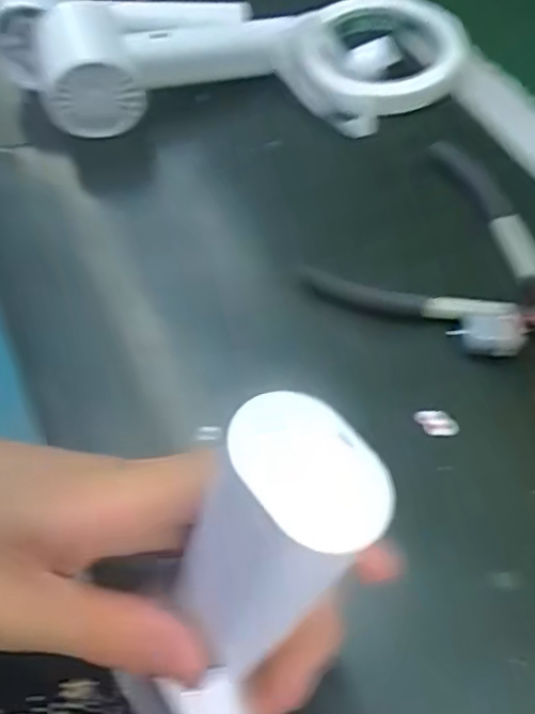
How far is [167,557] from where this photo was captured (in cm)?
17.7

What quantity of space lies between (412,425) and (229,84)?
0.249 meters

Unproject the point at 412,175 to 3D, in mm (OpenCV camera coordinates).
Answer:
(84, -105, 373)

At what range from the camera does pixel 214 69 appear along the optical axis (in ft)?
1.325

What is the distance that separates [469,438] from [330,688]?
0.398ft

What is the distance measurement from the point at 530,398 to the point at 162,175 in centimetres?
27.9

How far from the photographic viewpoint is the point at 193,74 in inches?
15.91

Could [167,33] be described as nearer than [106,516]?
No

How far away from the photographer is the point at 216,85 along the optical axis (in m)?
0.410

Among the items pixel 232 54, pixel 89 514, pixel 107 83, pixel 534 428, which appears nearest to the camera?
pixel 89 514

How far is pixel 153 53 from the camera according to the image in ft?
1.267

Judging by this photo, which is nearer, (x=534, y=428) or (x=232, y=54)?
(x=534, y=428)

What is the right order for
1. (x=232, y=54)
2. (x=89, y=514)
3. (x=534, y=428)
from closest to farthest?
(x=89, y=514)
(x=534, y=428)
(x=232, y=54)

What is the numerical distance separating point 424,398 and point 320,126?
189mm

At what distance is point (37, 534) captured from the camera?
0.576 ft

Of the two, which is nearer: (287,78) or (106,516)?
(106,516)

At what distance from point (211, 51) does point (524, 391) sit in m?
0.272

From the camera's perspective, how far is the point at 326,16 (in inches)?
17.07

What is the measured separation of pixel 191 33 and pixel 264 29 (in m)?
0.045

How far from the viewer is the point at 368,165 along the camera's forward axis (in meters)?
0.400

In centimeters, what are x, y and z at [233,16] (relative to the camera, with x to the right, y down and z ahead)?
(-2.1, -21.0, 39.8)

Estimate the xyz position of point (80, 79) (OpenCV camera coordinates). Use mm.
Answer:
(-107, -159, 371)

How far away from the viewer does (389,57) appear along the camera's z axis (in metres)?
0.409
